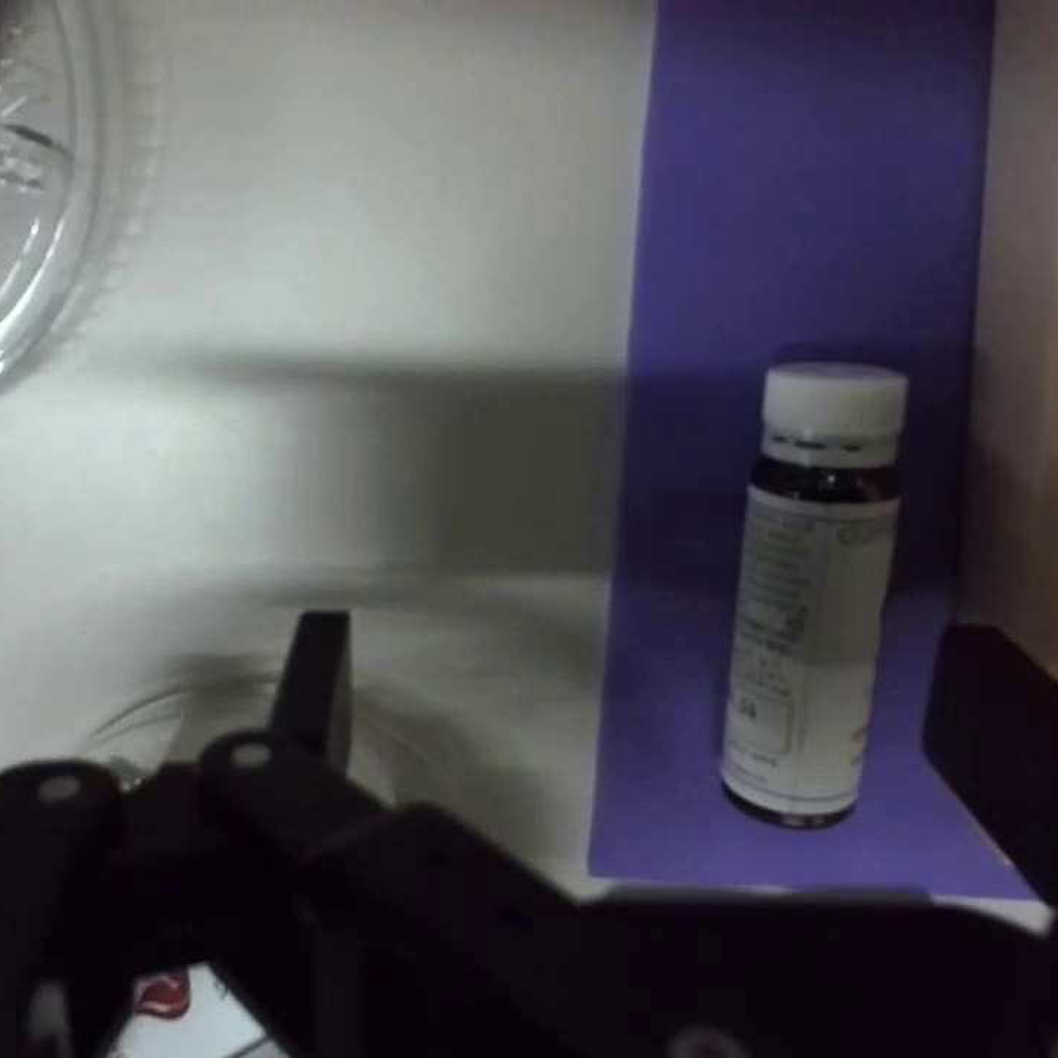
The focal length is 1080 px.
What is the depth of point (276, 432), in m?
0.19
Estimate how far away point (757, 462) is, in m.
0.18
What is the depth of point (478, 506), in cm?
19.6
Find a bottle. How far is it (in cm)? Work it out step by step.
Pixel: (811, 648)
Endpoints: (787, 824), (837, 365)
Size in the image = √((837 - 787)² + (824 - 365)²) = 462 px
Real size ≈ 7.8 cm
Depth = focal length × real size / size in the image = 1080 × 7.8 / 462 = 18.2 cm
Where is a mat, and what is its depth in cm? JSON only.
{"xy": [807, 177], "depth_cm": 17.7}
